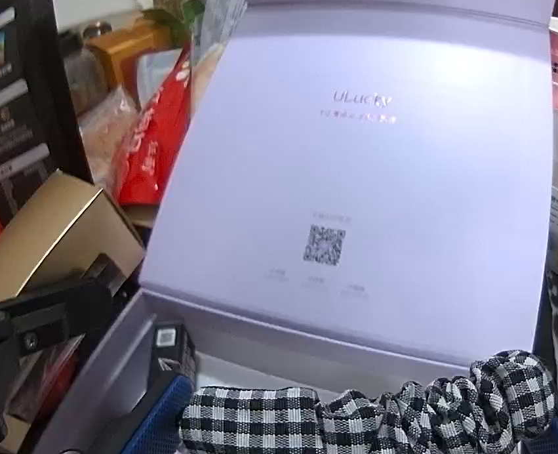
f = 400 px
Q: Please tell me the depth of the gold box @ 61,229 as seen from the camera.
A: 0.126 metres
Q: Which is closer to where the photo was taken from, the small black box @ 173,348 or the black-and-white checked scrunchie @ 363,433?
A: The black-and-white checked scrunchie
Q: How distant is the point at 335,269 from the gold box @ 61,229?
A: 0.129 metres
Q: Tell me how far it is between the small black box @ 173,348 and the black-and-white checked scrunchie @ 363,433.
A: 0.162 metres
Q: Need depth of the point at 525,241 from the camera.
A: 0.170 metres
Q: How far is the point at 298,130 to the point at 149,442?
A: 0.186 metres
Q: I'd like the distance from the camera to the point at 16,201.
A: 0.254 metres
